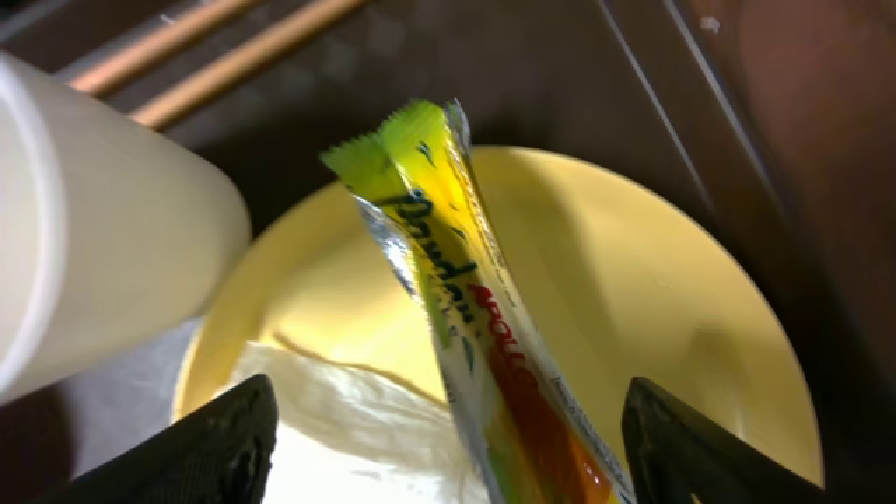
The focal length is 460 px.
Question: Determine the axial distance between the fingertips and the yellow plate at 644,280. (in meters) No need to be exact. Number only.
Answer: 0.05

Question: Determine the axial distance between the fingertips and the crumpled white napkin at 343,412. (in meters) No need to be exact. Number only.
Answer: 0.04

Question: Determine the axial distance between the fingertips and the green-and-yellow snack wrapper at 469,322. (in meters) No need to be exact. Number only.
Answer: 0.02

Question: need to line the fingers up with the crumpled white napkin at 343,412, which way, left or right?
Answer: left

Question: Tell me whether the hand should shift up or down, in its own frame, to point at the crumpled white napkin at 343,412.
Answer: down

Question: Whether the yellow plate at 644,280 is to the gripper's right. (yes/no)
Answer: yes

